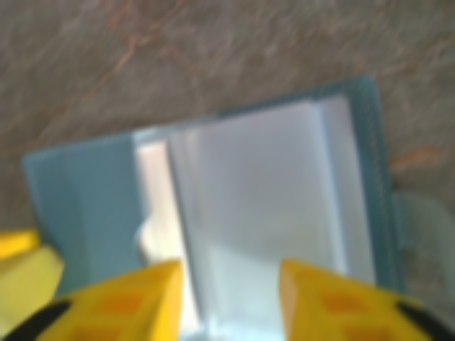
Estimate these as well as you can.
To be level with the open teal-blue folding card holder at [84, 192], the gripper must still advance 4.3cm.
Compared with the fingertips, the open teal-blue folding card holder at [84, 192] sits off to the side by 6.9cm left.
